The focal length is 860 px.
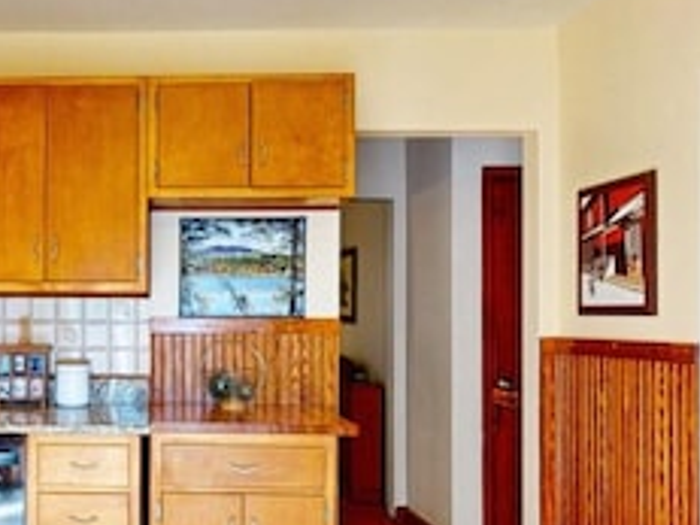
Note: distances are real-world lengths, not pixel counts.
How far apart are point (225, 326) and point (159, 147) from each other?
82 cm

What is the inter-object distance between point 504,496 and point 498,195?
1.62 metres

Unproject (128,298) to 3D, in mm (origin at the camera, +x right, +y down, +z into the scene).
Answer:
(-918, 150, 3511)

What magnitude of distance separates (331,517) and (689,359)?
119 cm

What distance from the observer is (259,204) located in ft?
11.4

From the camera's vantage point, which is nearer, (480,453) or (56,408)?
(56,408)

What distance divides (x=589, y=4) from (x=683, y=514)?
185 cm

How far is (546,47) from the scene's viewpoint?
3905 mm

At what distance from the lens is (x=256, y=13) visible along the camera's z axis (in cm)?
343

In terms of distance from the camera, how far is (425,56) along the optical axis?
380 cm

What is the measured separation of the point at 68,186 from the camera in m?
3.12

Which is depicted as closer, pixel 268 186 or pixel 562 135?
pixel 268 186

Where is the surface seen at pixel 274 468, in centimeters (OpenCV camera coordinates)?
(-27, 70, 296)

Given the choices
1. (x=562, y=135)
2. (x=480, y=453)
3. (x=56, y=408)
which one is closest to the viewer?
(x=56, y=408)

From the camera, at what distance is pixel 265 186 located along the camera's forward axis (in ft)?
10.7

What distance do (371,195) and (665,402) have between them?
3.01 meters

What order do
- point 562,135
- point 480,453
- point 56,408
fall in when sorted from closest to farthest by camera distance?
point 56,408
point 562,135
point 480,453

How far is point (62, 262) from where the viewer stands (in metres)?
3.10

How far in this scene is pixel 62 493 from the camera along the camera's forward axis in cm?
279

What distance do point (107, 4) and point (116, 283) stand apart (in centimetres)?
106

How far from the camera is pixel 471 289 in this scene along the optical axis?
5.06 metres

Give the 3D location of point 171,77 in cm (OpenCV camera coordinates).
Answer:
(-67, -69, 322)

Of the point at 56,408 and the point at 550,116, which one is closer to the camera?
the point at 56,408
